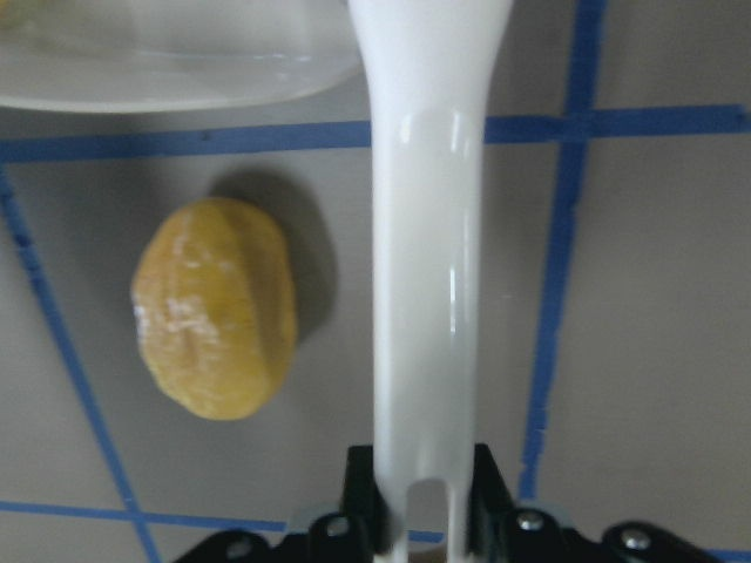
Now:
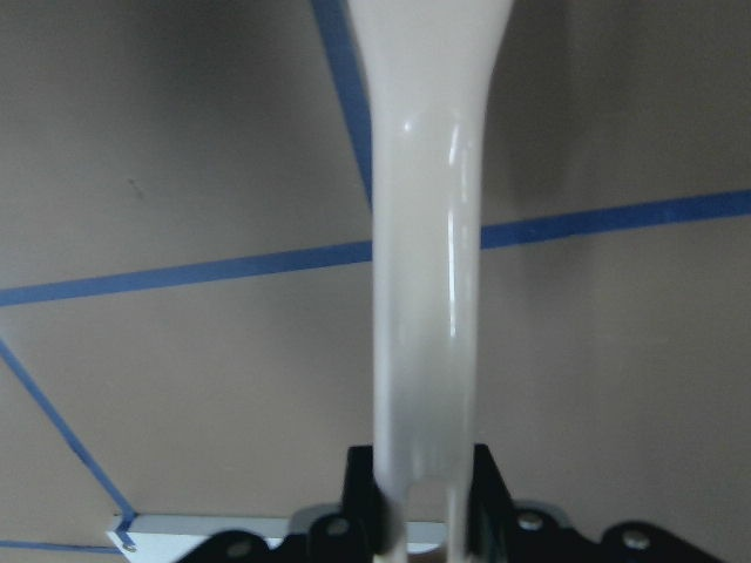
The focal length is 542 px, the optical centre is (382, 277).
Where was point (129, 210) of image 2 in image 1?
out of view
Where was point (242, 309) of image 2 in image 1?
[47, 526]
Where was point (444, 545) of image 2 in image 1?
moved
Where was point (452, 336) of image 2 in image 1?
moved
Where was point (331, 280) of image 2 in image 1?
[105, 523]
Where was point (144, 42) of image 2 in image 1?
out of view
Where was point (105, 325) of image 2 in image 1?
out of view
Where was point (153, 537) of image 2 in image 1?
out of view
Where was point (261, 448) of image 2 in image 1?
out of view
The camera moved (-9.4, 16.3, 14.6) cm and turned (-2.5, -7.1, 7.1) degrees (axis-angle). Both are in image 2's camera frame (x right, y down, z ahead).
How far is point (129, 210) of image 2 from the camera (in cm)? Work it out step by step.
Same point in image 1: out of view, so can't triangulate
Estimated depth ≈ 23.2 cm
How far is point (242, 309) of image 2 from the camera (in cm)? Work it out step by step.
Same point in image 1: (47, 526)
Lens distortion: small
Corrected for the turn = (47, 526) rotated by (2.5, 7.1, -7.1) degrees = (167, 516)
Shift in y = 516 − 309 = 207 px
Pixels from centre = 516 − 277 = 239 px
Depth = (focal length × move down − pixels from centre × move ahead) / shift = (542 × 16.3 − 239 × 14.6) / 207 = (8834.6 − 3489.4) / 207 = 5345.2 / 207 = 25.8 cm
